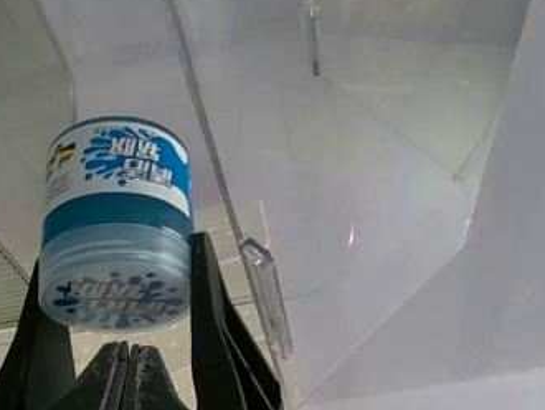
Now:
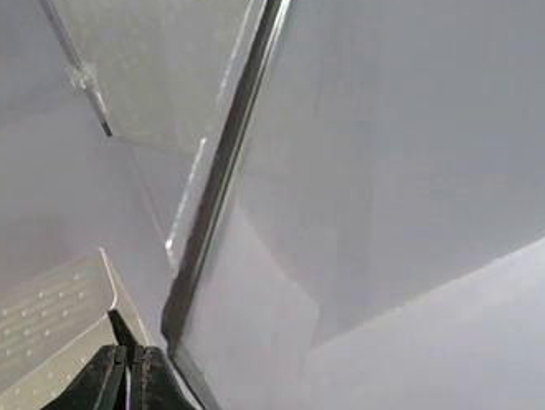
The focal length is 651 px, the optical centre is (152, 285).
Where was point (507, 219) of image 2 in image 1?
out of view
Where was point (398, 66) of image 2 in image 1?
out of view
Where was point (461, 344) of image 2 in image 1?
out of view
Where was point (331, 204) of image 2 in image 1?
[482, 233]
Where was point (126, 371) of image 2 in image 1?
on the gripper
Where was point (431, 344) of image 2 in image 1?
out of view
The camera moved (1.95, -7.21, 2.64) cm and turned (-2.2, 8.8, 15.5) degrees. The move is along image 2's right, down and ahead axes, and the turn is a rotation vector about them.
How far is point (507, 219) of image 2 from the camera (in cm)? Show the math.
Same point in image 1: out of view, so can't triangulate
Depth by eye ≈ 90.5 cm
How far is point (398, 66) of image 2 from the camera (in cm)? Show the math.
Same point in image 1: out of view, so can't triangulate
Depth by eye ≈ 57.6 cm
